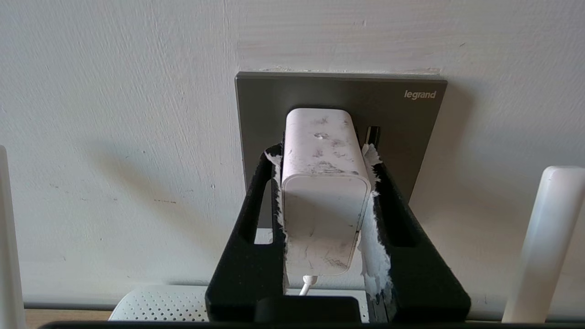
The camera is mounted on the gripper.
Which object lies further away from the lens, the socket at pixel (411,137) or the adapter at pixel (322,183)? socket
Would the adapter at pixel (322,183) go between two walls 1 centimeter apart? No.
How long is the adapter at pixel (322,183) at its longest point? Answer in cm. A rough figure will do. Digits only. 7
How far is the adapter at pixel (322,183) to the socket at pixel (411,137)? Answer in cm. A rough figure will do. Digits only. 7
